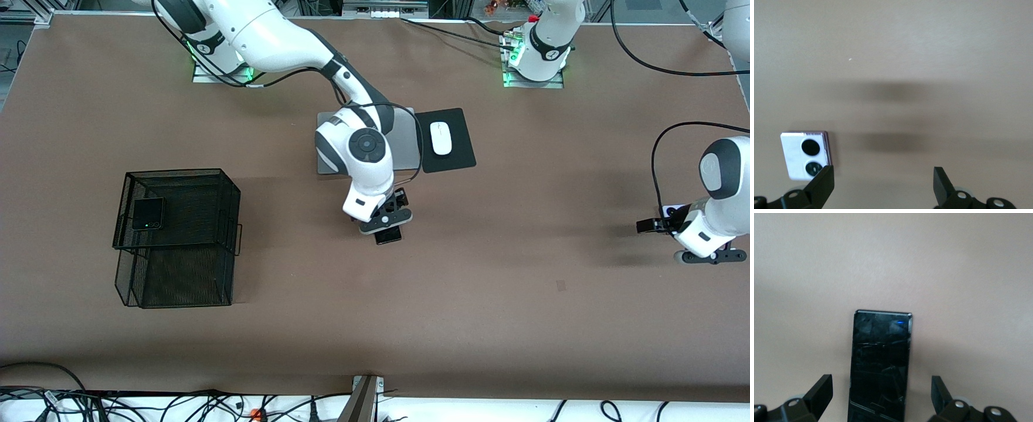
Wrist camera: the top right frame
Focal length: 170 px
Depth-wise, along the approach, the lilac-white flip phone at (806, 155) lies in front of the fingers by 11 centimetres.
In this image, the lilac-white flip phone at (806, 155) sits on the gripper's left.
